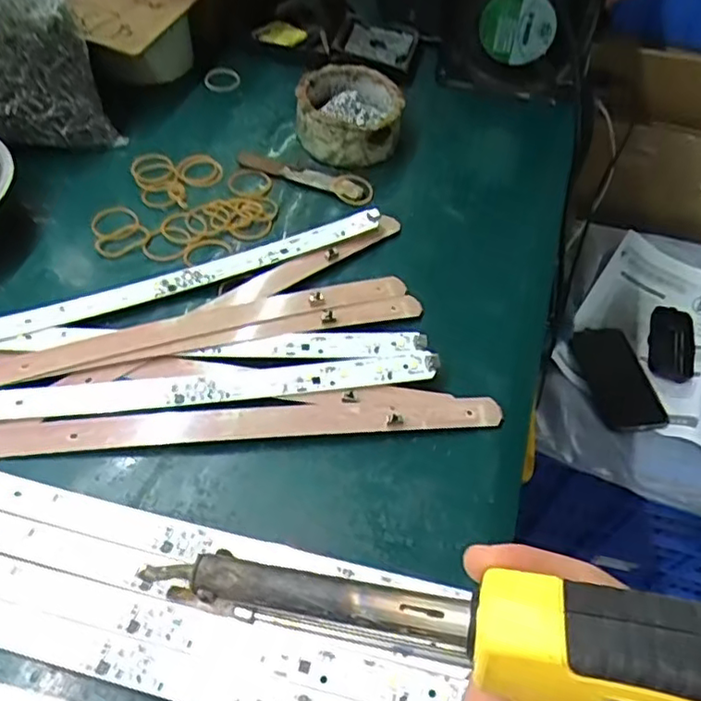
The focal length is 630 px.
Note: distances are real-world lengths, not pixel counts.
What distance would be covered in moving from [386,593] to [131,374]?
0.223 metres

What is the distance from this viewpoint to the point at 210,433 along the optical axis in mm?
332

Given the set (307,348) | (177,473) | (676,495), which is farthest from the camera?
(676,495)

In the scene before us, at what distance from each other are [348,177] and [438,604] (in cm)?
37.0

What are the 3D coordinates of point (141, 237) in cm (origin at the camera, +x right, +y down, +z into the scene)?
(-14.4, -7.8, 43.1)

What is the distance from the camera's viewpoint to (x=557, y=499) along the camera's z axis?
932 mm

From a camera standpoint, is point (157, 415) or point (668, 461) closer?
point (157, 415)

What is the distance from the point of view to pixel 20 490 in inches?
12.28

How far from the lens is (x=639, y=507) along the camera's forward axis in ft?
2.694

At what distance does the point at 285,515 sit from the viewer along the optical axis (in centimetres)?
31.6

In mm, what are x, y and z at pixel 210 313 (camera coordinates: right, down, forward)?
(-85, -23, 380)

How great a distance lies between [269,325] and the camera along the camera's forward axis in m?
0.378

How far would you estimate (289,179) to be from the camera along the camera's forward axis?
0.486 m

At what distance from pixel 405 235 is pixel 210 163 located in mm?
165

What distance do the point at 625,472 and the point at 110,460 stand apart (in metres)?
0.628

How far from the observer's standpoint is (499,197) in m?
0.534

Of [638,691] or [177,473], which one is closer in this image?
[638,691]

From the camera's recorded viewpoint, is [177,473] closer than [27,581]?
No

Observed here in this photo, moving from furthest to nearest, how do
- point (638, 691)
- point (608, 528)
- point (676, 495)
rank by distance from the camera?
1. point (608, 528)
2. point (676, 495)
3. point (638, 691)

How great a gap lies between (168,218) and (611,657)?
38.6 centimetres

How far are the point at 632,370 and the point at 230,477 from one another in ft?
2.259

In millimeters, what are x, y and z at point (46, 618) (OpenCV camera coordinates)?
(-132, 116, 273)

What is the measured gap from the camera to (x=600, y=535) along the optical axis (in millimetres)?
960
